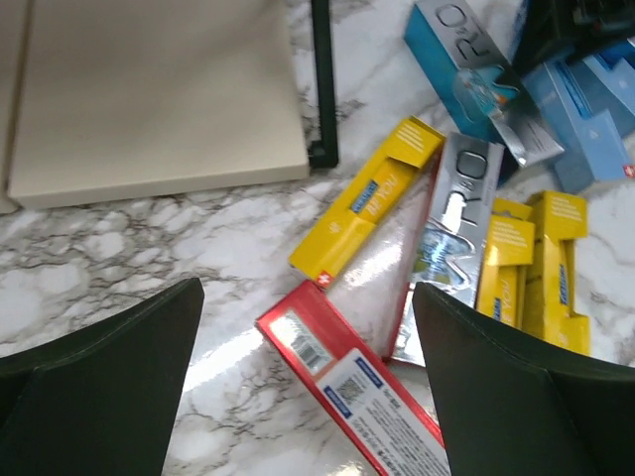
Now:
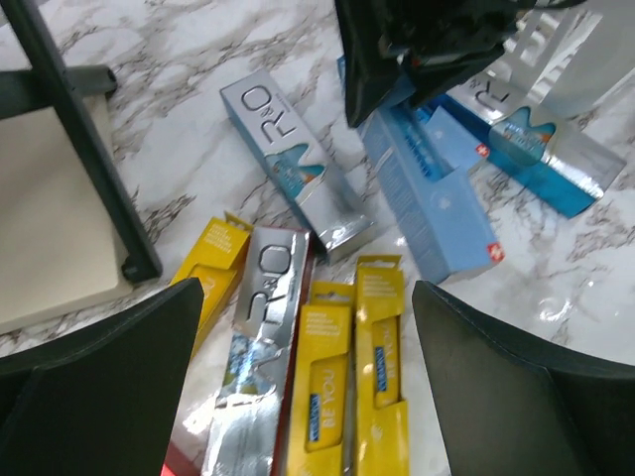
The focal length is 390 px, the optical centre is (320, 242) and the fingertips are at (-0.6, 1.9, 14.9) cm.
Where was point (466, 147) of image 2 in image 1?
out of view
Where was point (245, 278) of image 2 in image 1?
[441, 176]
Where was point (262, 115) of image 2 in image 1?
[457, 33]
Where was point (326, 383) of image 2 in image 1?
[504, 291]
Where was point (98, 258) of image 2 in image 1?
[286, 135]
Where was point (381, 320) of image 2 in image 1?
[564, 240]
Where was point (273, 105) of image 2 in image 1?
[468, 26]
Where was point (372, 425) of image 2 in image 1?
[558, 332]
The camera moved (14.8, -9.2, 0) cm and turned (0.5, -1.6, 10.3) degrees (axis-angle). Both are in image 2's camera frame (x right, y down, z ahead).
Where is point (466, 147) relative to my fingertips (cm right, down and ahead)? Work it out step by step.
Same point in image 1: out of view, so can't triangulate
Depth by eye ≈ 33.5 cm
Right of the camera ≈ 12.7 cm
Down from the camera ≈ -8.3 cm
Offset = (right, down, depth) − fingertips = (12.7, -8.3, 33.5) − (-0.6, 1.9, 14.9) = (13.3, -10.2, 18.6) cm
Would the fingertips close on that exact spot? no
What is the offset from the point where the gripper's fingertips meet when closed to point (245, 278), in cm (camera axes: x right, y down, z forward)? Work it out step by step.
Same point in image 1: (441, 176)
Lens distortion: small
Without the rotation = (441, 176) rotated by (-0.5, 1.6, -10.3) degrees = (439, 157)
Disparity in x = 439 − 245 = 194 px
Pixels from centre = 439 − 320 = 119 px
Depth = (focal length × move right − pixels from centre × move ahead) / disparity = (390 × 14.8 − 119 × 0) / 194 = (5772 − 0) / 194 = 5772 / 194 = 29.8 cm
Right of the camera = (x − centre x) × depth / focal length = (245 − 320) × 29.8 / 390 = -5.7 cm
Down from the camera = (y − centre y) × depth / focal length = (278 − 242) × 29.8 / 390 = 2.8 cm
Offset = (right, down, depth) − fingertips = (-5.7, 2.8, 29.8) − (-0.6, 1.9, 14.9) = (-5.1, 0.9, 14.9) cm
Would the fingertips close on that exact spot? no
